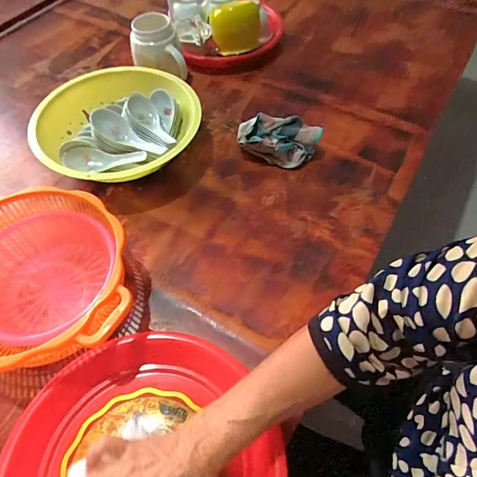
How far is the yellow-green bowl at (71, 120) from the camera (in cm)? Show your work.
Edge pixels: (27, 124), (200, 124)
Real size ≈ 27.5 cm
Apparent size = 200 - 27 = 173 px
Focal length ≈ 380 px
Distance from the camera = focal length * real size / apparent size = 380 * 27.5 / 173 = 60.4 cm
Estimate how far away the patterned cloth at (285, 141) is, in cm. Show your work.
Edge pixels: (241, 122), (314, 153)
Real size ≈ 12.4 cm
Apparent size = sqrt((314 - 241)^2 + (153 - 122)^2) = 79 px
Distance from the camera = focal length * real size / apparent size = 380 * 12.4 / 79 = 59.6 cm
